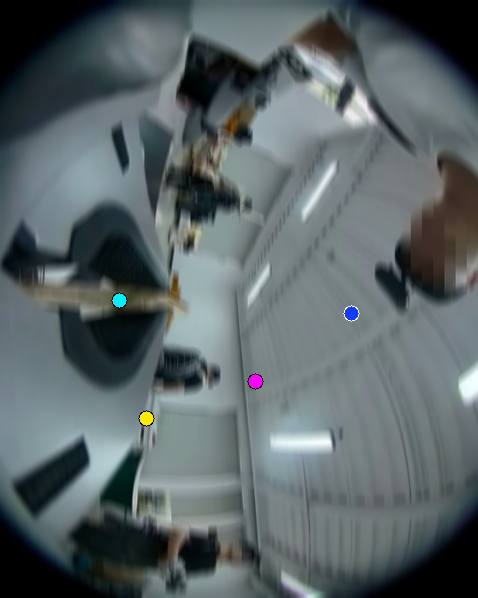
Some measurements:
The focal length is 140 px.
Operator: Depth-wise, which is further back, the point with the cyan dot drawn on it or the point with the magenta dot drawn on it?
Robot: The point with the magenta dot drawn on it
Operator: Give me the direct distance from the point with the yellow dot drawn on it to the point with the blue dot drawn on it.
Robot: 342 cm
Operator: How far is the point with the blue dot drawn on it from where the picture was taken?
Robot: 150 cm
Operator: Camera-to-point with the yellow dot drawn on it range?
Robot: 165 cm
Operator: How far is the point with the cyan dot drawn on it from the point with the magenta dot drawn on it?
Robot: 364 cm
